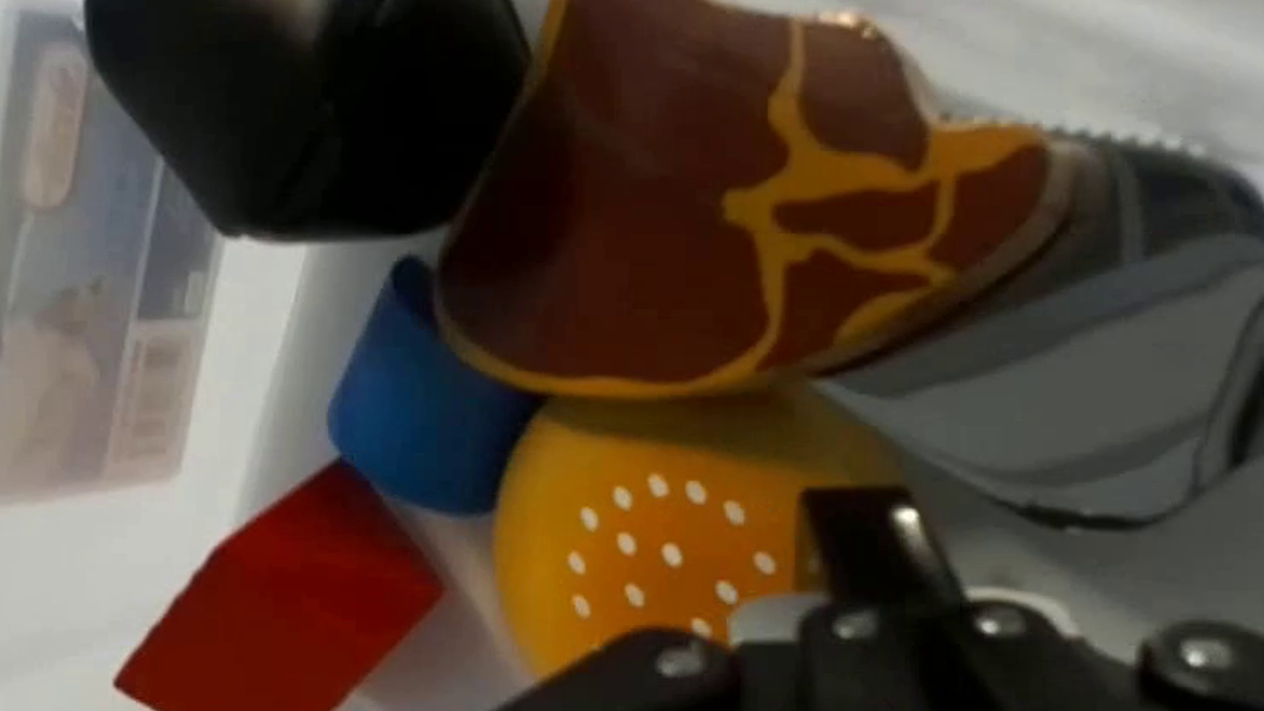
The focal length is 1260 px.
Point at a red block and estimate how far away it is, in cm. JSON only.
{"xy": [282, 619], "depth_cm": 20.5}
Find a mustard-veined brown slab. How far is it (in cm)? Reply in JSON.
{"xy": [663, 189], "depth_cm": 15.8}
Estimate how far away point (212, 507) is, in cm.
26.2
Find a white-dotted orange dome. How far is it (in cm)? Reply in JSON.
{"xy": [648, 534], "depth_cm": 17.2}
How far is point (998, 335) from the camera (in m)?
0.150
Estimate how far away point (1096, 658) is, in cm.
13.0
